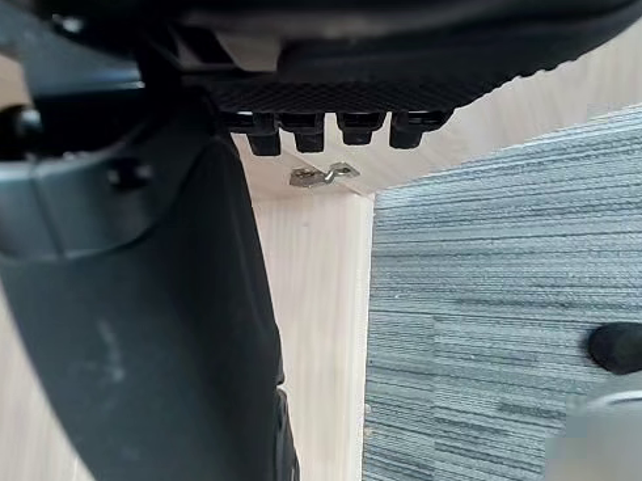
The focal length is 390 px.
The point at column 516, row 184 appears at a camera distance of 59 centimeters.
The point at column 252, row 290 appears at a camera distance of 7 centimeters.
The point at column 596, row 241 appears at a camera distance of 52 centimeters.
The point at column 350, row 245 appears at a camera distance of 67 centimeters.
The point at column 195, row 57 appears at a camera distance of 6 centimeters.
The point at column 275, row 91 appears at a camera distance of 7 centimeters.
